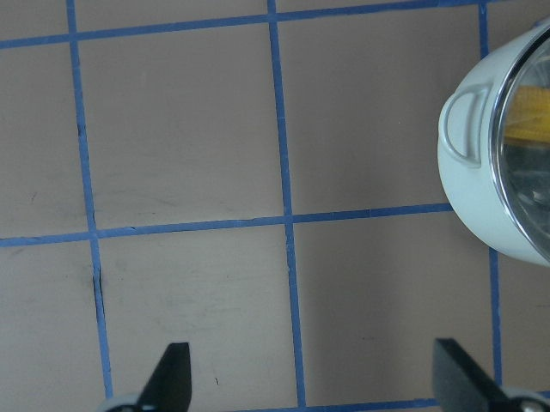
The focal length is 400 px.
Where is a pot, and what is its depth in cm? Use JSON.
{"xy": [493, 146], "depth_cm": 33.2}
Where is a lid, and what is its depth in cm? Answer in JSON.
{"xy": [520, 150], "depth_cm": 40.6}
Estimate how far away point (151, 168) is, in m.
0.48
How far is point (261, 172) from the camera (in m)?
0.47
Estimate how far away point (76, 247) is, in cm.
48.6
